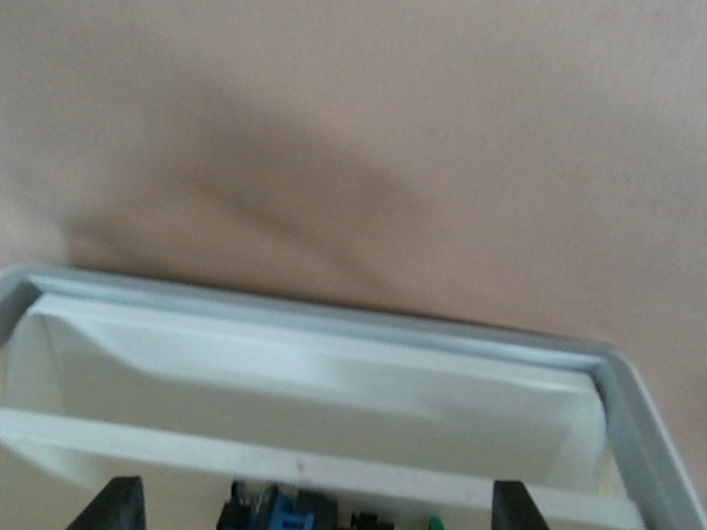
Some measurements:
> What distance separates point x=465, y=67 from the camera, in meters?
0.213 m.
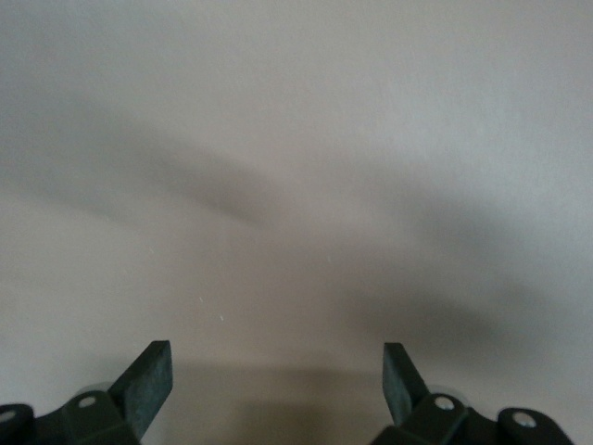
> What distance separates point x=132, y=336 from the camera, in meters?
0.322 m.
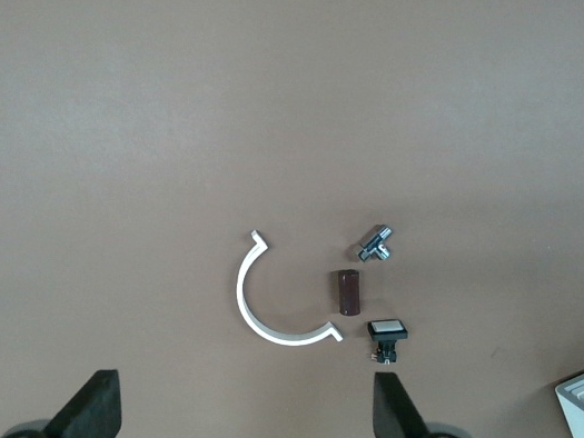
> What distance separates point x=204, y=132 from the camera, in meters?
0.583 m.
